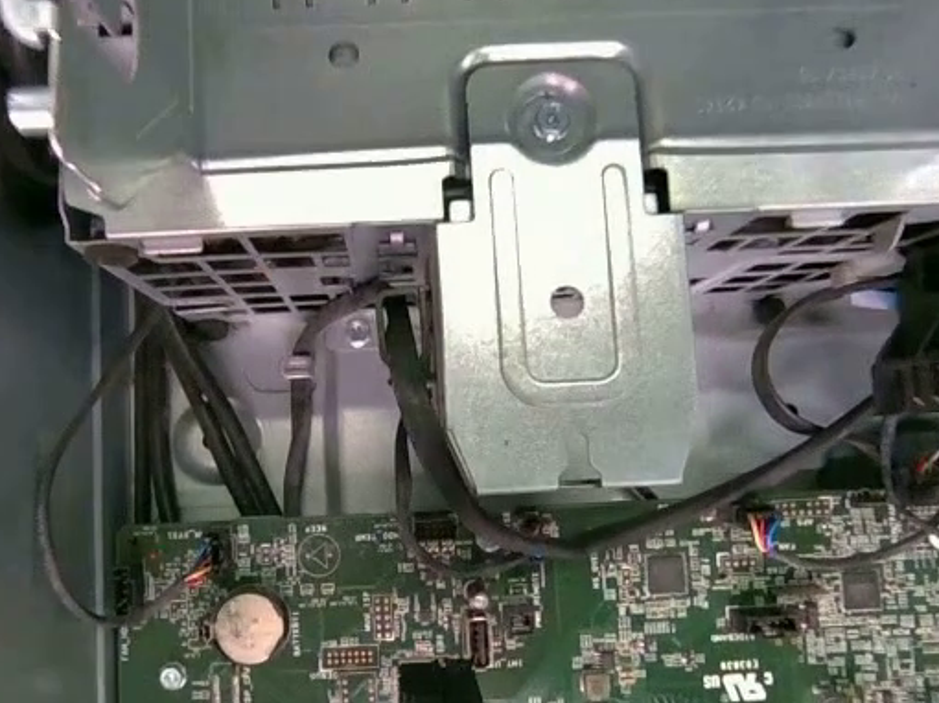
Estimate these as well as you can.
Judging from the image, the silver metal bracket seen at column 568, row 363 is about 8.6 centimetres long.
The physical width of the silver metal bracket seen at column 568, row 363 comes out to 4.8 centimetres.
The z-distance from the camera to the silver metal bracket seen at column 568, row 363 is 13.9 centimetres.
